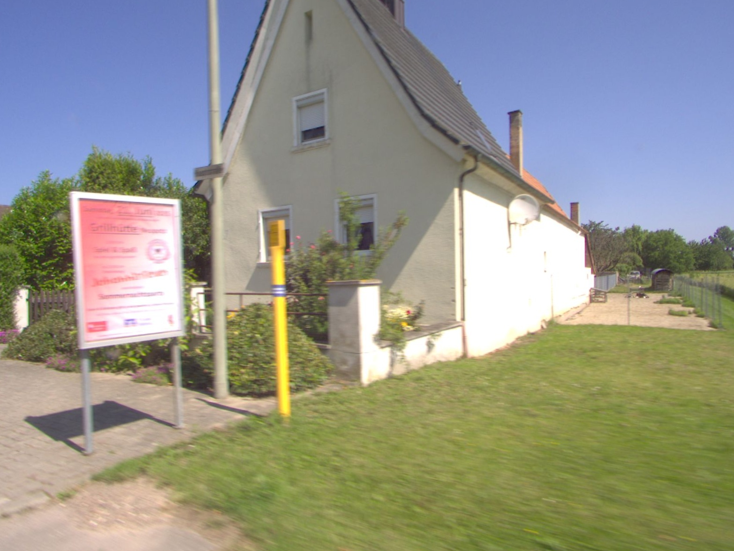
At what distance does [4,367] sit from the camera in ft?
24.6

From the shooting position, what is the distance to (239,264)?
1329 cm

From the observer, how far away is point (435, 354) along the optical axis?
28.1 feet

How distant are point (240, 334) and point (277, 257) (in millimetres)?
6786

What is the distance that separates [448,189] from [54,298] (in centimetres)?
1138

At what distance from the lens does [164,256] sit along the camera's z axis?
14.1ft

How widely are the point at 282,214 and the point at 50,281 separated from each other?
319 inches

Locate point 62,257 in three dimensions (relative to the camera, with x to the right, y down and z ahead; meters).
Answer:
(-9.81, -0.55, 14.42)

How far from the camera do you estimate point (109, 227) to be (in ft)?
12.7

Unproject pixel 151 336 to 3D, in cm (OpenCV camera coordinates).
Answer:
(-200, 55, 418)

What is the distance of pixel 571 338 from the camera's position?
13.7m

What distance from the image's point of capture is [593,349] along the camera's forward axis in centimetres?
1135

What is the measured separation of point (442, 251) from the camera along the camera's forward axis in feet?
33.2

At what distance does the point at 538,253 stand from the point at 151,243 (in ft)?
50.1

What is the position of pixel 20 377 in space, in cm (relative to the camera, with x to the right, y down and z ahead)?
(-533, 150, 681)

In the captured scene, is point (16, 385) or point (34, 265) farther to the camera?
point (34, 265)

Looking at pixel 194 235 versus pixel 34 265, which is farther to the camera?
pixel 194 235

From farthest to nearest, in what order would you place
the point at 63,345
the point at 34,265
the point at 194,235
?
the point at 194,235, the point at 34,265, the point at 63,345

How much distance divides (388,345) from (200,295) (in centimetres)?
378

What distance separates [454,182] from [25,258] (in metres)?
12.9

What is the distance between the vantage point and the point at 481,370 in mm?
8148

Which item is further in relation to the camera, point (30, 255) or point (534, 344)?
point (30, 255)

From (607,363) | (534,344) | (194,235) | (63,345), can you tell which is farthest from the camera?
(194,235)
